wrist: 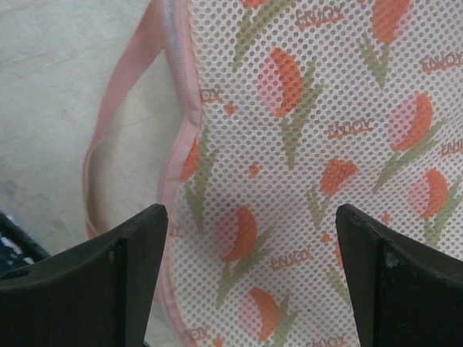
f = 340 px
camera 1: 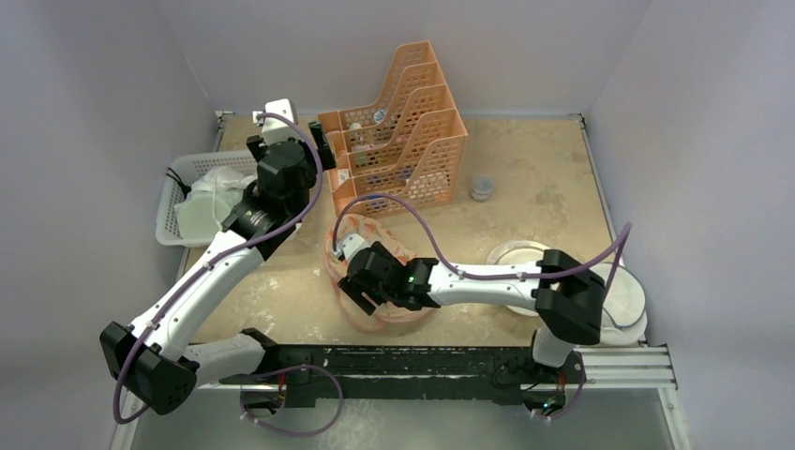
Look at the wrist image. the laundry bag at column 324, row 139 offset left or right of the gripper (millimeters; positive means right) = +35
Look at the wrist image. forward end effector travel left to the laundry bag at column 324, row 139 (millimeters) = 35
